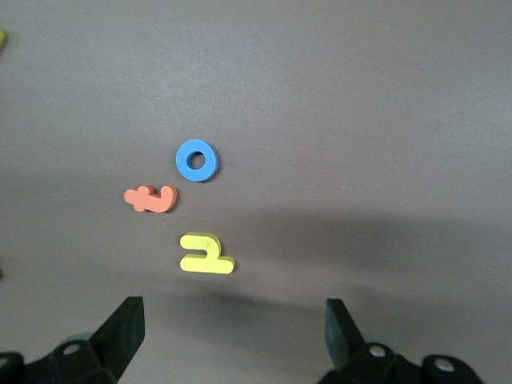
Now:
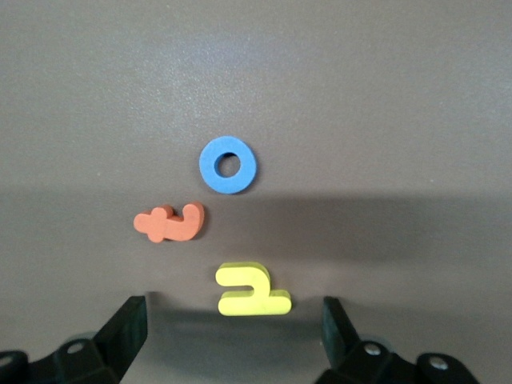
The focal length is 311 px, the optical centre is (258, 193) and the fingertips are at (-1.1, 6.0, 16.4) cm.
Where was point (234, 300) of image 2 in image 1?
[192, 260]
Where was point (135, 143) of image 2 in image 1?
[131, 137]
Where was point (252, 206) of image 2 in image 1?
[212, 193]
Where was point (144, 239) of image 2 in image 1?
[130, 209]
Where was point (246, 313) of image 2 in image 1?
[199, 270]
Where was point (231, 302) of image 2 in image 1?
[190, 261]
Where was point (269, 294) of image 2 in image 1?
[218, 257]
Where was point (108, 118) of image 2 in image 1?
[112, 116]
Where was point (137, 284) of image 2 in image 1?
[122, 242]
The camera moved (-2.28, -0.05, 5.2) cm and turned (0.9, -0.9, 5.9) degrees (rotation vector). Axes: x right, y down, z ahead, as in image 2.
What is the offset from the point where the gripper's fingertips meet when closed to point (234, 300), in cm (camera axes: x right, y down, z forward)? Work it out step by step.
Same point in image 1: (192, 260)
Lens distortion: small
Without the rotation = (192, 260) rotated by (-0.9, 0.9, -5.9) degrees = (204, 271)
Parallax in x = 204 - 234 = -30 px
Pixels from centre = 204 - 258 = -54 px
Depth = (focal length * move right - pixels from centre * move ahead) / parallax = (311 * (-2.28) - (-54) * 5.2) / (-30) = (-709.08 - (-280.8)) / (-30) = -428.28 / (-30) = 14.3 cm
Right of the camera = (x - centre x) * depth / focal length = (234 - 258) * 14.3 / 311 = -1.1 cm
Down from the camera = (y - centre y) * depth / focal length = (300 - 193) * 14.3 / 311 = 4.9 cm
Offset = (right, down, depth) - fingertips = (-1.1, 4.9, 14.3) - (-1.1, 6.0, 16.4) = (0.0, -1.1, -2.1) cm
If I closed now, would that point be between the fingertips? maybe
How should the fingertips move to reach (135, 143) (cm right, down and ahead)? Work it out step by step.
Same point in image 1: (131, 137)
Lens distortion: small
Without the rotation = (131, 137) rotated by (-0.9, 0.9, -5.9) degrees = (132, 155)
Parallax in y = 155 - 143 = 12 px
Pixels from centre = 155 - 193 = -38 px
Depth = (focal length * move down - pixels from centre * move ahead) / parallax = (311 * (-0.05) - (-38) * 5.2) / 12 = (-15.55 - (-197.6)) / 12 = 182.05 / 12 = 15.2 cm
Right of the camera = (x - centre x) * depth / focal length = (135 - 258) * 15.2 / 311 = -6.0 cm
Down from the camera = (y - centre y) * depth / focal length = (143 - 193) * 15.2 / 311 = -2.4 cm
Offset = (right, down, depth) - fingertips = (-6.0, -2.4, 15.2) - (-1.1, 6.0, 16.4) = (-4.9, -8.4, -1.2) cm
If I closed now, would that point be between the fingertips? no
